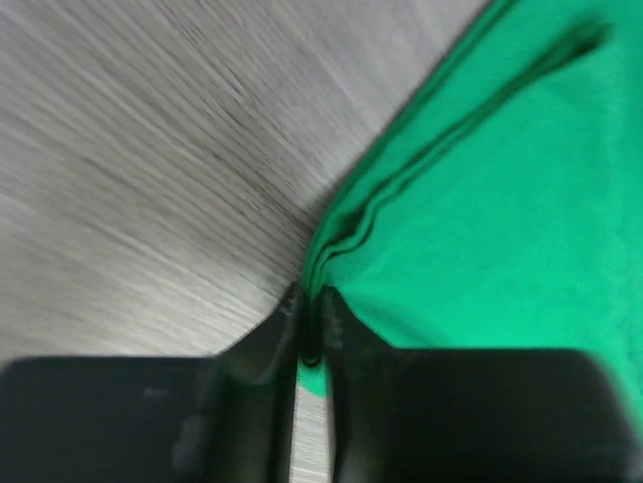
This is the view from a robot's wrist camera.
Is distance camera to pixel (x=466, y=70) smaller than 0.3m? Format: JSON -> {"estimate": true}
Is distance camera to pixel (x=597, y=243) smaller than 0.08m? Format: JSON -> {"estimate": false}
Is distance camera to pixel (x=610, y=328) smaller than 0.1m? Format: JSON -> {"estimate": false}
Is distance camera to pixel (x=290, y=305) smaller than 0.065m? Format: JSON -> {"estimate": false}
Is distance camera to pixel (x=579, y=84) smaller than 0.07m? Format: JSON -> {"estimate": false}
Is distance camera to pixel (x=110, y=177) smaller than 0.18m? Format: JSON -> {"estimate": true}
